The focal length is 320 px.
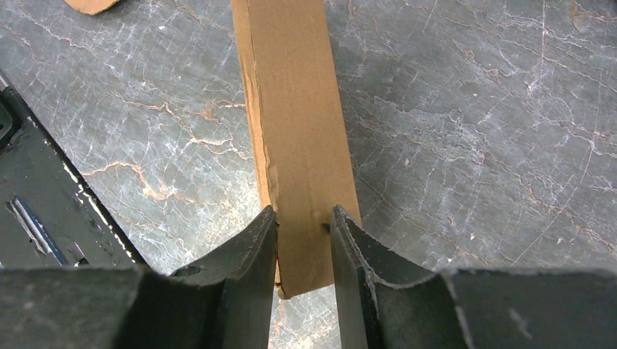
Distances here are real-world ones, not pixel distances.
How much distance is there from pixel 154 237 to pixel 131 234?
2.5cm

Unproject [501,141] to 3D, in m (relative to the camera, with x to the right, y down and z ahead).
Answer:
(0.147, -0.026, 0.236)

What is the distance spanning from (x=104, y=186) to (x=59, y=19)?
197 mm

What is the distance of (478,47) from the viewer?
0.810 ft

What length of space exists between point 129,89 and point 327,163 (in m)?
0.250

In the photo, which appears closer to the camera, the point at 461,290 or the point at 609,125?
the point at 461,290

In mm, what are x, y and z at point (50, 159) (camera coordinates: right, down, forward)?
(-262, -16, 319)

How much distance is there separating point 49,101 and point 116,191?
132mm

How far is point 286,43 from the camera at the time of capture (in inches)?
6.57

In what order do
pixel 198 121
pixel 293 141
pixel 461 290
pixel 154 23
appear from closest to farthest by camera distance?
pixel 461 290, pixel 293 141, pixel 198 121, pixel 154 23

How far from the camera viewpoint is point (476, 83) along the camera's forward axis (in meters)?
0.244

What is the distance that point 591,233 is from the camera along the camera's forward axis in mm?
218

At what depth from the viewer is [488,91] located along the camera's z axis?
9.52 inches

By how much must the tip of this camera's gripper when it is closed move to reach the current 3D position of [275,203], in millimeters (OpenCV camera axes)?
(-14, -3, 3)

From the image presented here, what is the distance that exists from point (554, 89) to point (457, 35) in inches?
3.23

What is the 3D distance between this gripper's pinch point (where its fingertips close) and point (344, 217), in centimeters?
3.1

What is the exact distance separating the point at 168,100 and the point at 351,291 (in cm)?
27.9

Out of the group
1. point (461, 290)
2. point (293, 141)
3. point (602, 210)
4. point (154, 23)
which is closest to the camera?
point (461, 290)

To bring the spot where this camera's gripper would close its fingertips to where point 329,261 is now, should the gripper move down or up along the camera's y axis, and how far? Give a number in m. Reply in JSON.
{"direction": "down", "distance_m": 0.026}

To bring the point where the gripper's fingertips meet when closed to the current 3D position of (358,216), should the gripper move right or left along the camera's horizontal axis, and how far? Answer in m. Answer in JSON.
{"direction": "right", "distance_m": 0.028}

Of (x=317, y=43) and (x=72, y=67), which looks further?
(x=72, y=67)

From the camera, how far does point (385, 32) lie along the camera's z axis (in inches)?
10.37

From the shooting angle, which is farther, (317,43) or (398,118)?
(398,118)

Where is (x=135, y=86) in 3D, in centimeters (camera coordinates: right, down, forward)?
(-16.9, -8.8, 30.8)

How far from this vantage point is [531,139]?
0.232 metres

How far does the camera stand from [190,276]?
0.225 feet

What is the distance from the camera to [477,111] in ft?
0.794
